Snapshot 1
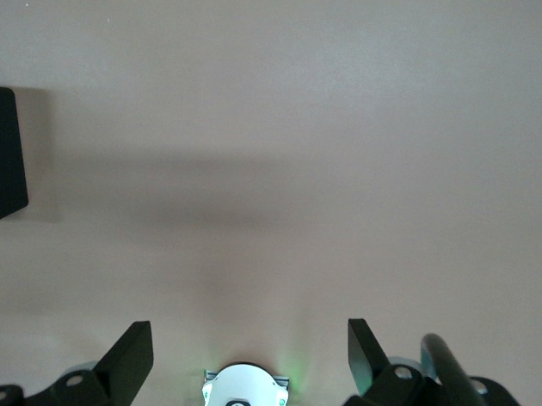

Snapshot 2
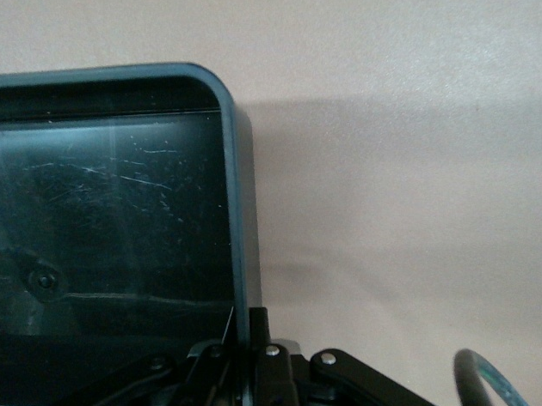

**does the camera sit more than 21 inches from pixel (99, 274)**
No.

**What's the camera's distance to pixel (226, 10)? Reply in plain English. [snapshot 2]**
The distance from the camera to pixel (226, 10) comes out to 7.0 inches.

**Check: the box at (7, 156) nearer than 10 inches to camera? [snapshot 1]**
No.

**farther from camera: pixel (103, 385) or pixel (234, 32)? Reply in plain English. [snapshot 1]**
As for pixel (103, 385) and pixel (234, 32), the farther away is pixel (234, 32).

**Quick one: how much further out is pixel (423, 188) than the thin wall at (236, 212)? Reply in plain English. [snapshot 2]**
Behind the thin wall at (236, 212), at a greater camera distance, sits pixel (423, 188), by 3.0 inches.

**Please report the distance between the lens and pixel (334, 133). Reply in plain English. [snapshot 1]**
Pixel (334, 133) lies at roughly 22.4 inches from the camera.

